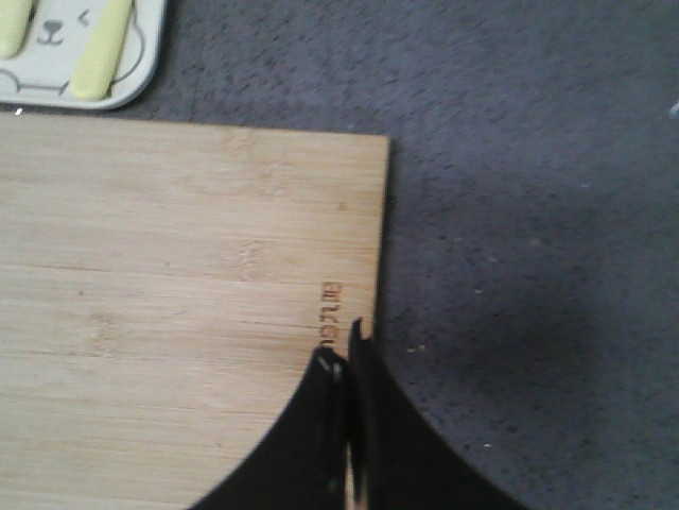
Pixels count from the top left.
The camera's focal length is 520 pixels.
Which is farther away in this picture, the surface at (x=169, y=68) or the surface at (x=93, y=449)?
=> The surface at (x=169, y=68).
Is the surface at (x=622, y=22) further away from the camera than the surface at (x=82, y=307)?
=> Yes.
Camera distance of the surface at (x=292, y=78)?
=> 0.321 meters.
